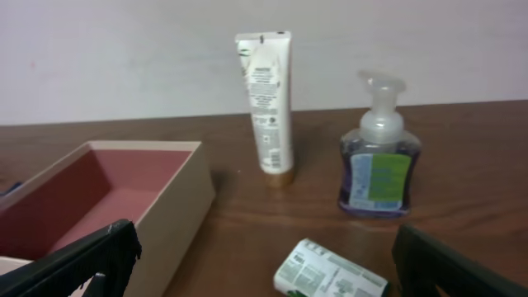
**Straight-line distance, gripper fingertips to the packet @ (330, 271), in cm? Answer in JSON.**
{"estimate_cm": 17.6}

